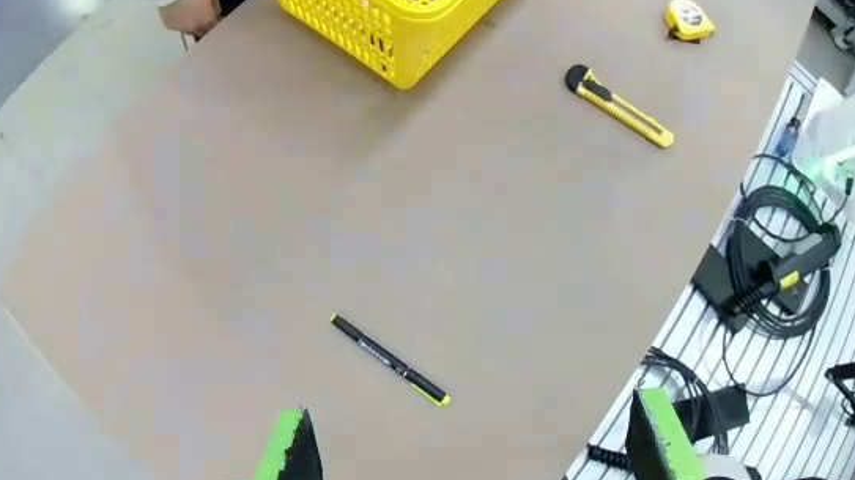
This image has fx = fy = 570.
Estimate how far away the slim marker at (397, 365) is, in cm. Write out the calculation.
Physical span ≈ 13.5 cm
Edge pixels: (331, 316), (447, 403)
Span in the image = sqrt((447 - 331)^2 + (403 - 316)^2) = 145 px
Distance = focal length * physical span / span in the image = 570 * 13.5 / 145 = 53.1 cm
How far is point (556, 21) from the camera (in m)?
0.65
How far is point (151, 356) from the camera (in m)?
0.50
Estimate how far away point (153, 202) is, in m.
0.54
